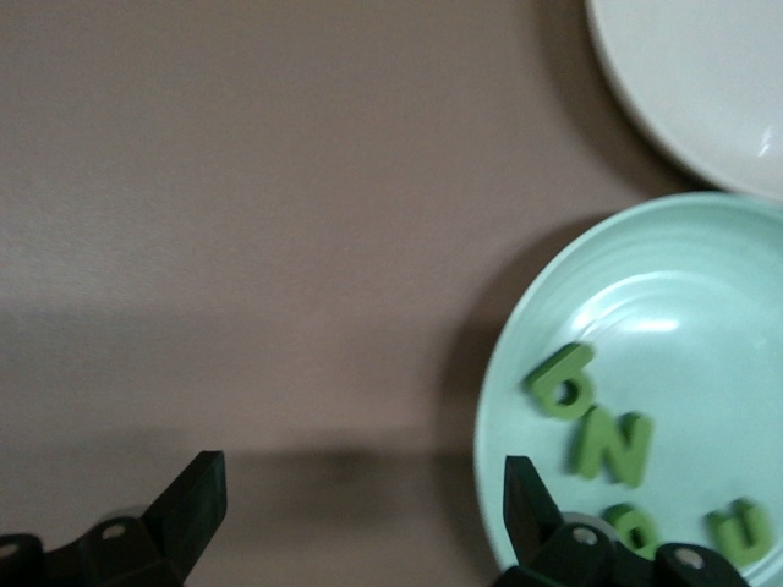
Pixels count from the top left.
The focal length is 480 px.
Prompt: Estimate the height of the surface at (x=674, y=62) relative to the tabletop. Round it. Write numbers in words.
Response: zero inches

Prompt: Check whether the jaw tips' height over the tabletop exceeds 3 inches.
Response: no

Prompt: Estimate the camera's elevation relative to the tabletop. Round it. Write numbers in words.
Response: eight inches

